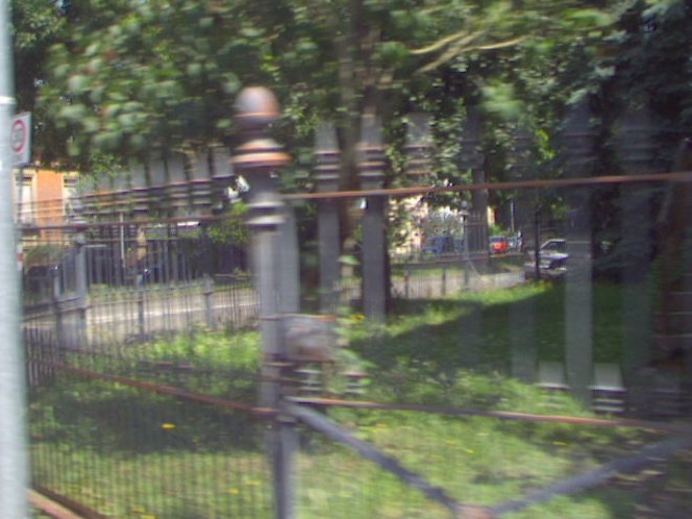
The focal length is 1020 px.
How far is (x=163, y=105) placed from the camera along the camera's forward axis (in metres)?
4.77

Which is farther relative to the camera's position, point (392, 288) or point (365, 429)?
point (392, 288)

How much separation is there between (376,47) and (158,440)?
2350 mm

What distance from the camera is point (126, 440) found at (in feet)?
18.2

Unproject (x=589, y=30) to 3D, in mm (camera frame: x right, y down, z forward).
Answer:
(1287, -1179, 5687)

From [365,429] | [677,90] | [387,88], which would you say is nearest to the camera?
[365,429]

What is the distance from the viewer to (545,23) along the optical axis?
6.57 metres

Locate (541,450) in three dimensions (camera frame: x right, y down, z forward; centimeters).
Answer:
(104, 100, 567)

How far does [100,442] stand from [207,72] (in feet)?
6.52

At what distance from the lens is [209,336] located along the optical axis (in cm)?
1033

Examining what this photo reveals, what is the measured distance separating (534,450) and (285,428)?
1.36 m

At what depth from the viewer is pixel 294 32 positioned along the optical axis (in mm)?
4768

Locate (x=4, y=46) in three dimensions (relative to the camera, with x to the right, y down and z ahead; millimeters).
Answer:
(-1325, -797, 3865)

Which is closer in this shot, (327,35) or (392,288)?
(327,35)

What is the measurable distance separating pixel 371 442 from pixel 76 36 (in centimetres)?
271

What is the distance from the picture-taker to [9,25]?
383cm

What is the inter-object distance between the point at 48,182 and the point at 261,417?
2.20 meters

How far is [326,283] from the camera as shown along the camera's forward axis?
5397 mm

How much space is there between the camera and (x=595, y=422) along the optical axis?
6.40 meters

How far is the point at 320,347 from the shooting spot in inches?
116

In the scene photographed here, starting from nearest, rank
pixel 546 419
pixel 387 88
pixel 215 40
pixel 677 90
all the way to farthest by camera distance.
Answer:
pixel 215 40, pixel 387 88, pixel 546 419, pixel 677 90

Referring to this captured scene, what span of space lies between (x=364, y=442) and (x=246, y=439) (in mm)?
709

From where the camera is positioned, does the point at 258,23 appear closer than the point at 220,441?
Yes
